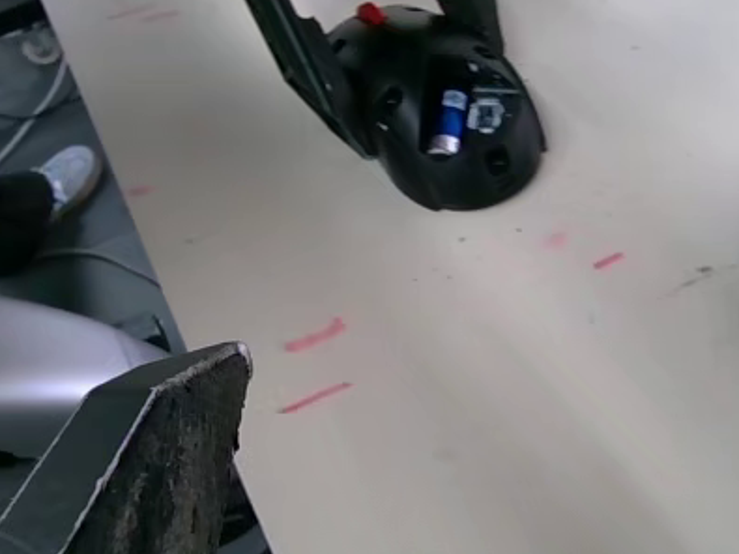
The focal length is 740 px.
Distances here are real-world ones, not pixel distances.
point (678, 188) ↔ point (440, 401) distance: 11.9 centimetres
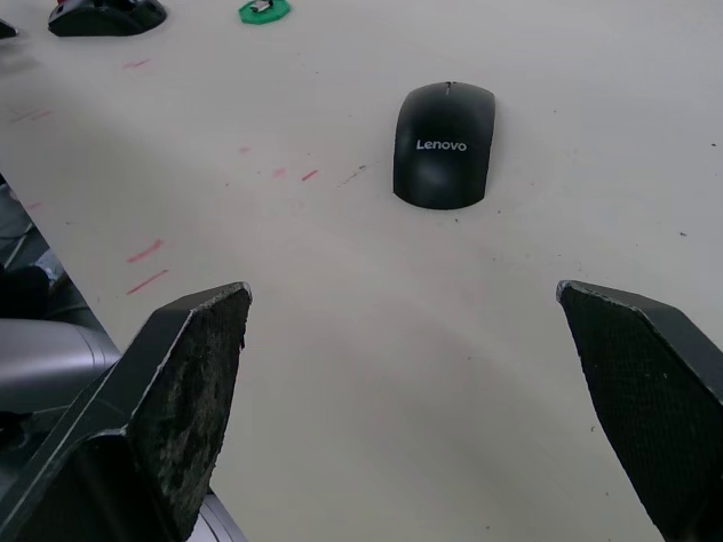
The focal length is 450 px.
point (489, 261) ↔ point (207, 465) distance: 16.8 centimetres
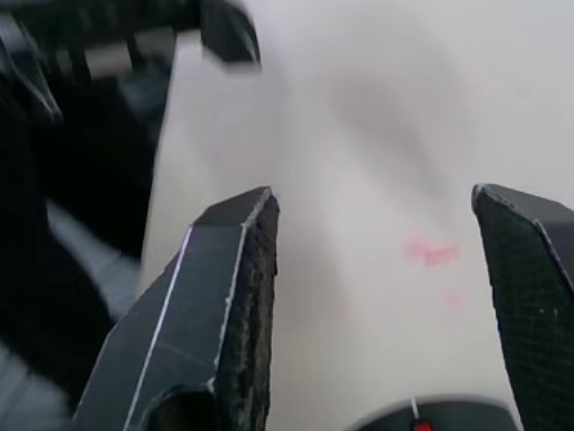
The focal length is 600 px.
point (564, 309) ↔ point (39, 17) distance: 24.6 centimetres
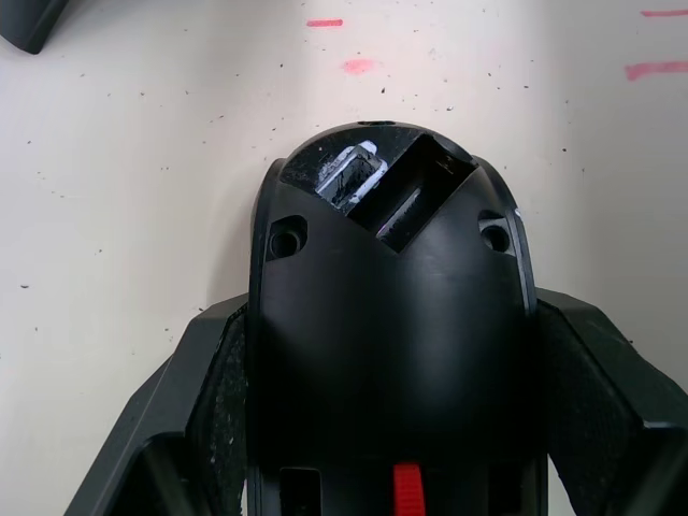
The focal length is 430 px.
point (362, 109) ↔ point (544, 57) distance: 5.8 centimetres
